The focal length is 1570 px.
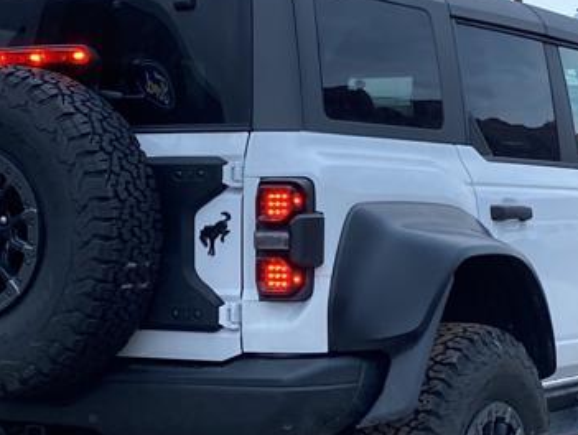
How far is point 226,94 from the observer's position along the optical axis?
15.3 feet

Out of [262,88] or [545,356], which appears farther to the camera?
[545,356]

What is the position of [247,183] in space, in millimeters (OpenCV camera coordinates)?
(-118, -97, 4515)

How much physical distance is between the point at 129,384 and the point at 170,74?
0.95 meters

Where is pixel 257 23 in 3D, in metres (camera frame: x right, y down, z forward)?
(-0.09, -0.57, 4.66)

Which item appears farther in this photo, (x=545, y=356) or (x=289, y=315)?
(x=545, y=356)

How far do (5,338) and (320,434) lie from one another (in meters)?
0.93

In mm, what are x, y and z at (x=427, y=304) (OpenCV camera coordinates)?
(406, 254, 4593)

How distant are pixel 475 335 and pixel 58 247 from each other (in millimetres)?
1380

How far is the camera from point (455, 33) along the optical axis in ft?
18.0

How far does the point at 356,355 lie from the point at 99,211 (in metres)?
0.86

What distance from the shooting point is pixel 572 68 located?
20.8 ft

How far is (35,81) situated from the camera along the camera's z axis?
4513mm

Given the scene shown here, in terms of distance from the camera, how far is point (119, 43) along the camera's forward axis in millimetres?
4894

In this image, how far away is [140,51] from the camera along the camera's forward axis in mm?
4856

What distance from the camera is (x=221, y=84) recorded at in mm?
4684

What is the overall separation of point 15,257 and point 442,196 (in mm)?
1395

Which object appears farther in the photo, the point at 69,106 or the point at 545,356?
the point at 545,356

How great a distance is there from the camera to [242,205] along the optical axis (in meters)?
4.52

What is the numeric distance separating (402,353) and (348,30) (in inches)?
41.5

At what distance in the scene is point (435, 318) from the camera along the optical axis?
15.3 ft
